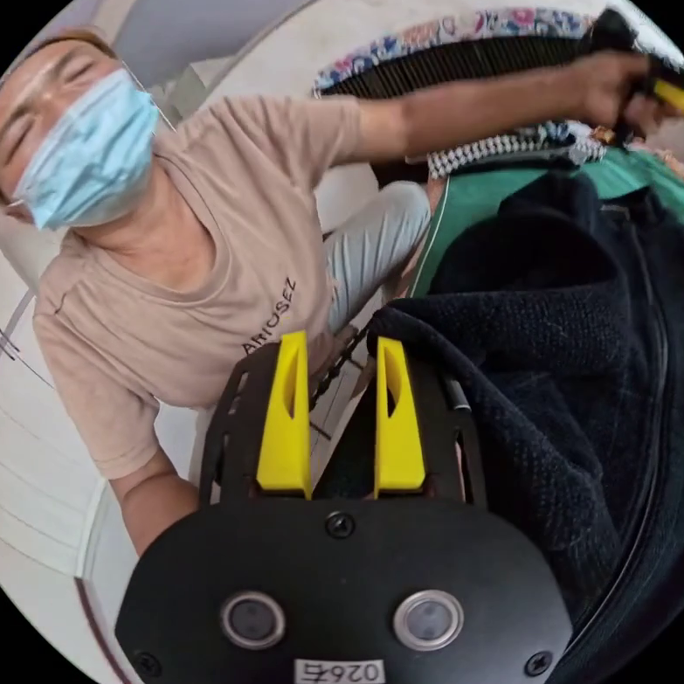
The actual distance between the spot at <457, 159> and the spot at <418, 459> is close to 74.9 centimetres.
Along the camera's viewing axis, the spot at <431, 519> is 4.4 centimetres out.
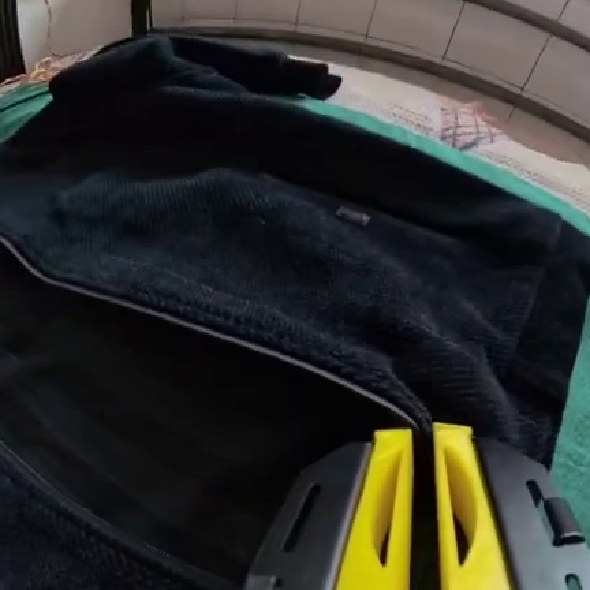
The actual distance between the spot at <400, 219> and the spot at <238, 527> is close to 24.5 centimetres.
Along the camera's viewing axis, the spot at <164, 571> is 14.4 centimetres out.
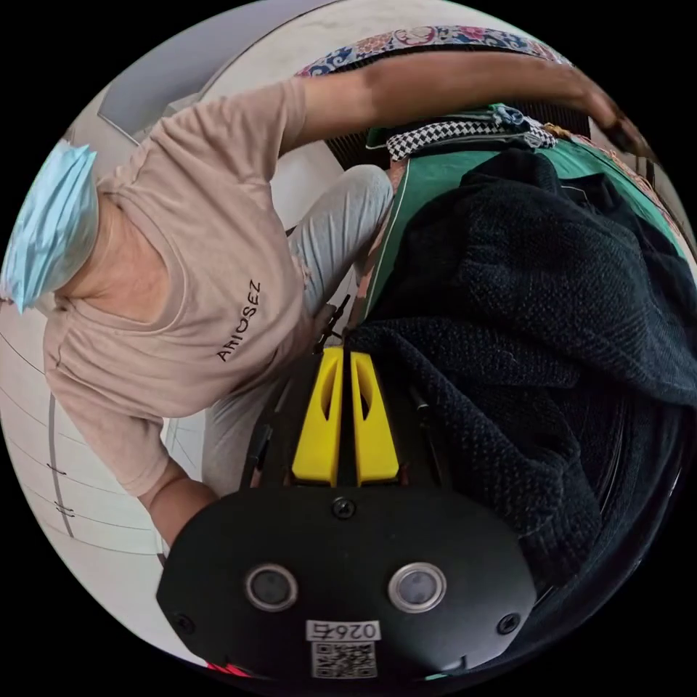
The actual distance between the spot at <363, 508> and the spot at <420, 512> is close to 1.6 centimetres.
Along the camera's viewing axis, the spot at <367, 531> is 4.0 centimetres out.
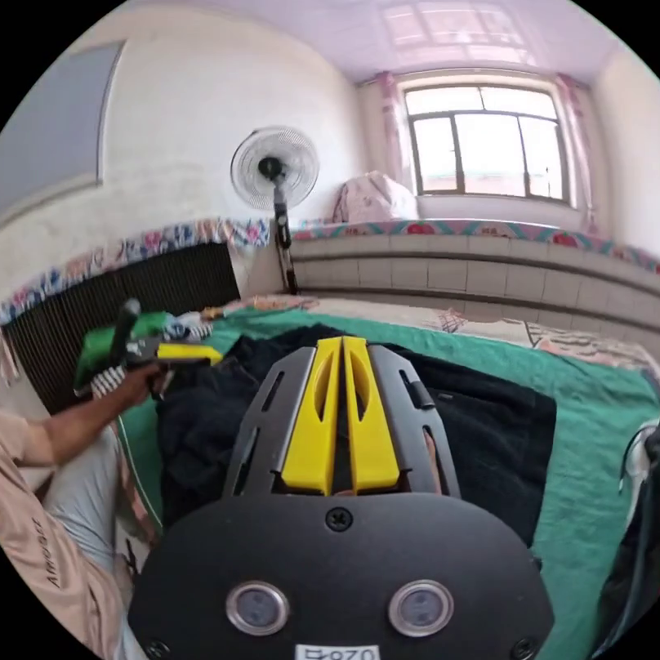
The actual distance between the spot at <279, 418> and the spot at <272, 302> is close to 114.1 centimetres.
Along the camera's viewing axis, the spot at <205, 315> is 110.8 centimetres out.
